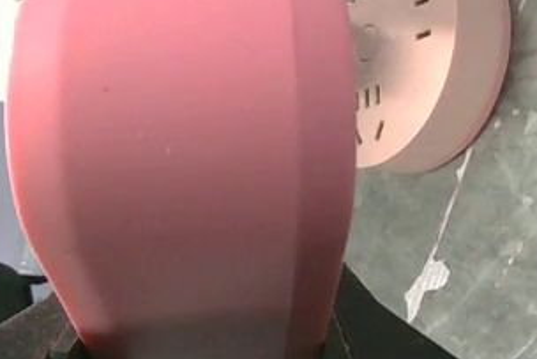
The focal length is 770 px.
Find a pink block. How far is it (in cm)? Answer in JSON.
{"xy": [181, 96], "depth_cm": 7.0}
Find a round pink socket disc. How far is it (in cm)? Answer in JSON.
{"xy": [430, 11], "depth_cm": 27.7}
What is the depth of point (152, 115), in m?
0.070
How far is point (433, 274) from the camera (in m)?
0.306
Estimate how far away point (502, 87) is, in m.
0.283
